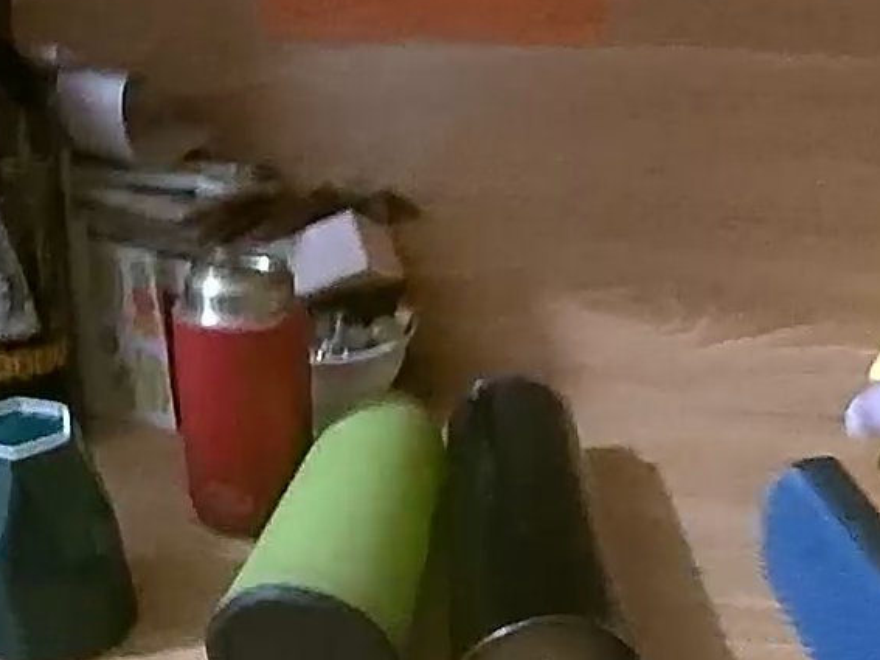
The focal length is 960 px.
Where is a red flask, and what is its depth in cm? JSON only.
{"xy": [238, 317], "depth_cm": 40.7}
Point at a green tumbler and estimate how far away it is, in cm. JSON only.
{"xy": [306, 632], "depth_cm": 28.8}
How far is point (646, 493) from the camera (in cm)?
46.1
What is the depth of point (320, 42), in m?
0.584
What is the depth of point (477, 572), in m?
0.311
